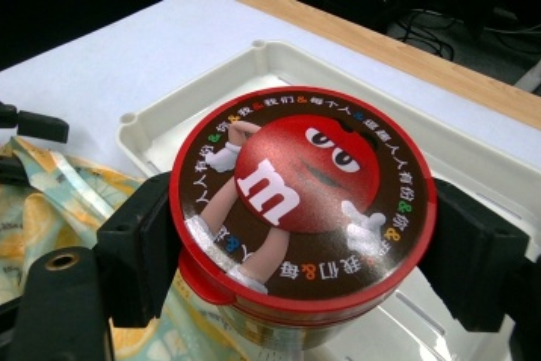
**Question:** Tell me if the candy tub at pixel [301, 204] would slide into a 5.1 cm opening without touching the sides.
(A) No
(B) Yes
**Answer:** A

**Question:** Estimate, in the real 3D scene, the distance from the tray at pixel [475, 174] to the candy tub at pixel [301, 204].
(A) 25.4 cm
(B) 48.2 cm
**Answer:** A

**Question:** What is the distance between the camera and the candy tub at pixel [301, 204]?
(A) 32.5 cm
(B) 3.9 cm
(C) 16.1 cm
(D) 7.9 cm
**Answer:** D

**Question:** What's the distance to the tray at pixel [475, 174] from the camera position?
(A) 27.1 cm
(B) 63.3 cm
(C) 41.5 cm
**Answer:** A

